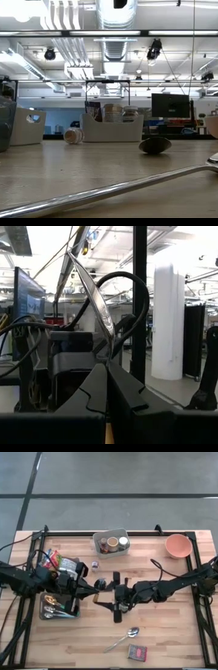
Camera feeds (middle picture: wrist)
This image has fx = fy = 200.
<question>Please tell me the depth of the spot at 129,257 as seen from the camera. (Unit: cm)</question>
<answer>~465.5 centimetres.</answer>
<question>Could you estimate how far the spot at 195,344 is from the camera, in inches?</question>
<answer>~178.3 inches.</answer>
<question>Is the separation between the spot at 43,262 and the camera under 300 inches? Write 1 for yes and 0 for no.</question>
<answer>1</answer>
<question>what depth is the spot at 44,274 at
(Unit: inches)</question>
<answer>~186.0 inches.</answer>
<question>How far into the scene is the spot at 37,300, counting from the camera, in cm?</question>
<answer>~118.9 centimetres.</answer>
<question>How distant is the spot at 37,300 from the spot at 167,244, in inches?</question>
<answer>~151.3 inches.</answer>
